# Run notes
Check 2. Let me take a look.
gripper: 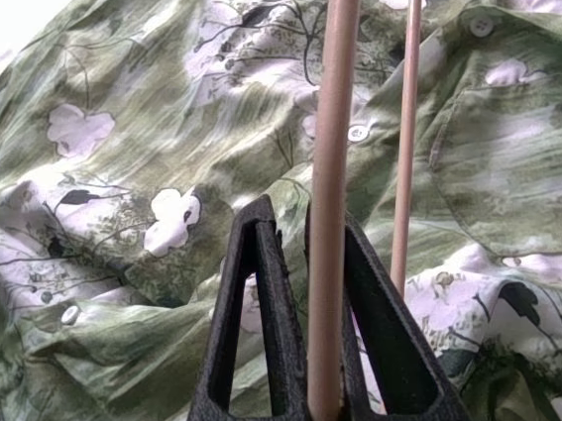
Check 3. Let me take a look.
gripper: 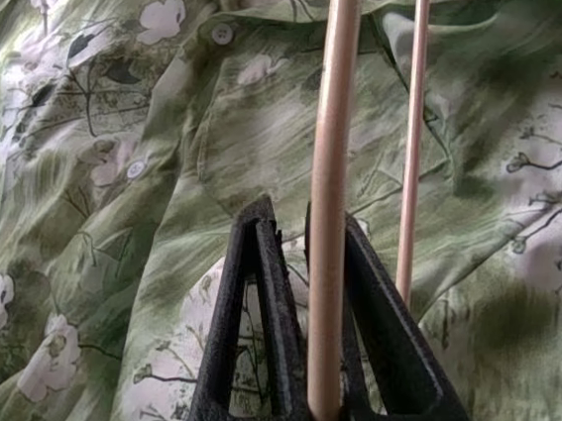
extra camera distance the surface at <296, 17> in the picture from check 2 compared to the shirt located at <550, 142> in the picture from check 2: 2.7 inches.
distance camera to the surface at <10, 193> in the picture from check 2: 16.4 inches.
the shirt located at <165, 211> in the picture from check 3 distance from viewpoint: 13.9 inches.
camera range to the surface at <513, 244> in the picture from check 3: 10.6 inches.
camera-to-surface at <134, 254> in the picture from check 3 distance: 13.2 inches.
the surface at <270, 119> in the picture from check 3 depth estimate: 14.0 inches.
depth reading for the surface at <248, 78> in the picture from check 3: 14.4 inches.
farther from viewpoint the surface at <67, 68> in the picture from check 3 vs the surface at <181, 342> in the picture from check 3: The surface at <67, 68> in the picture from check 3.
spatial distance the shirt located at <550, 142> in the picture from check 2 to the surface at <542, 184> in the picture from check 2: 0.9 inches.
